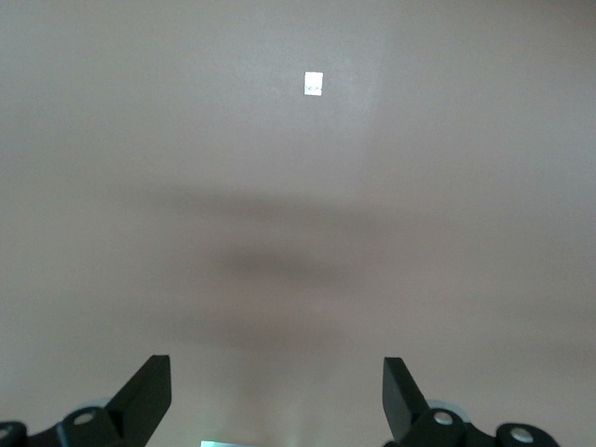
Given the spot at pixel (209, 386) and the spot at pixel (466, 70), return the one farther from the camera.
spot at pixel (209, 386)
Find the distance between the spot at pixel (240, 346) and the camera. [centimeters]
62.5
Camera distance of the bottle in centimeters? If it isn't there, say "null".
null
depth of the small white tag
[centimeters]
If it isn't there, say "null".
50.7
